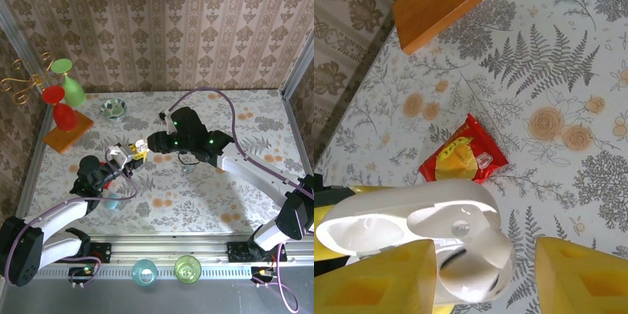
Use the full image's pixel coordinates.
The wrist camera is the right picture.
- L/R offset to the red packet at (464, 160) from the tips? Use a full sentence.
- Compared with the fingertips, the red packet at (464, 160) sits off to the side by 0.020 m left.
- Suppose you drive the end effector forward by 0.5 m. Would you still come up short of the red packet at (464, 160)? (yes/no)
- no
